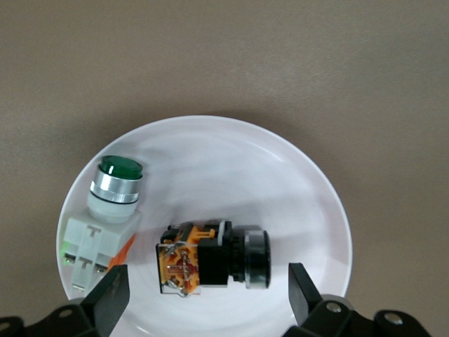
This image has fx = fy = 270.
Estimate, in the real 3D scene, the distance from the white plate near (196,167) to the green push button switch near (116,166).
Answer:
4.8 centimeters.
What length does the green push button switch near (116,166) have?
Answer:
2.3 centimeters.
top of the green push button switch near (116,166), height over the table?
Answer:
2.9 centimeters.
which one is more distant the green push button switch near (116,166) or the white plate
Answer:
The white plate.
